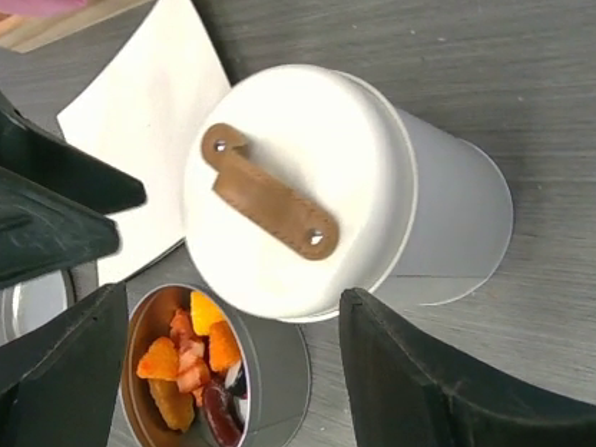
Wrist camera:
(1) From the camera's viewpoint, is the point at (x=3, y=53) closer in than the round shiny steel tin at (x=284, y=381)? Yes or no?
Solution: No
(2) What depth would a depth sensor at the camera report for the point at (x=108, y=421)?
Solution: 0.125 meters
(3) Which is closest to the camera between the point at (x=304, y=143) and the point at (x=439, y=388)?
Solution: The point at (x=439, y=388)
